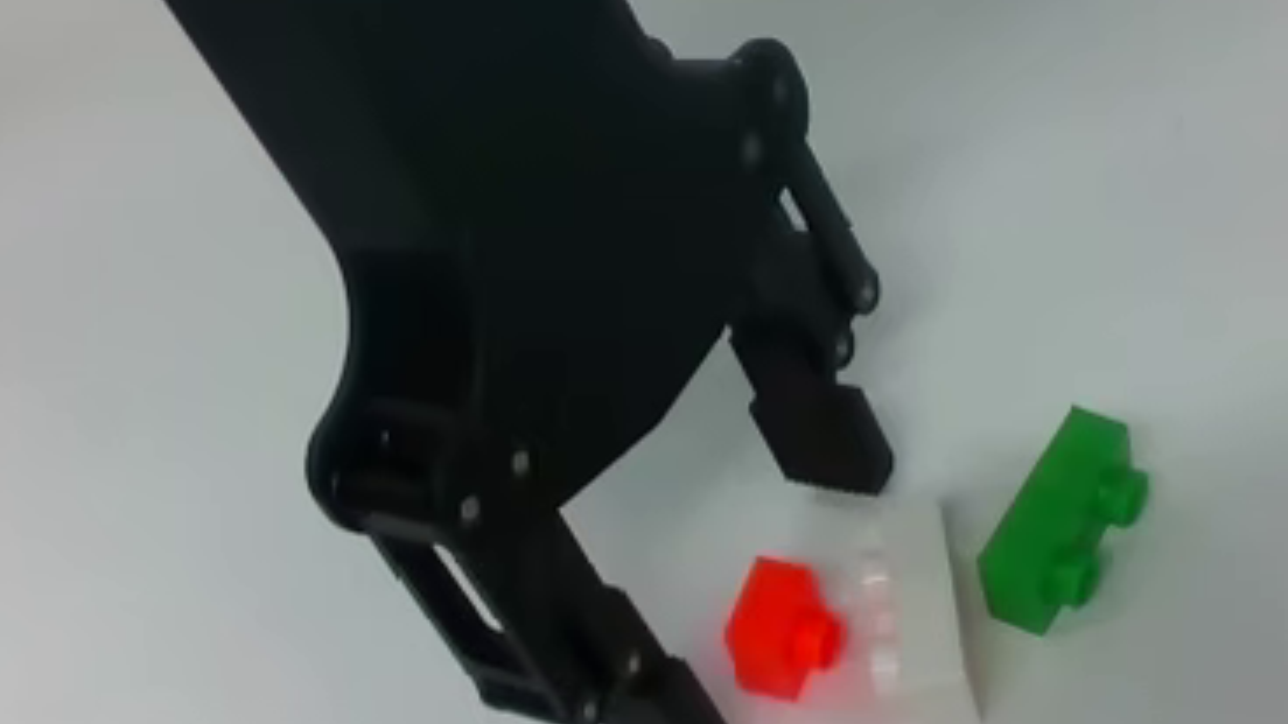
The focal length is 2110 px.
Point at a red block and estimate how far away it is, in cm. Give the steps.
Position in the image: (785, 624)
Endpoints: (772, 697), (805, 565)
Size in the image = √((805 - 772)² + (697 - 565)²) = 136 px
Real size ≈ 2.1 cm
Depth = focal length · real size / size in the image = 2110 · 2.1 / 136 = 32.6 cm
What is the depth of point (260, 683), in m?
0.354
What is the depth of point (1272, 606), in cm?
30.9
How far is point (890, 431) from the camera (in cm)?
34.7
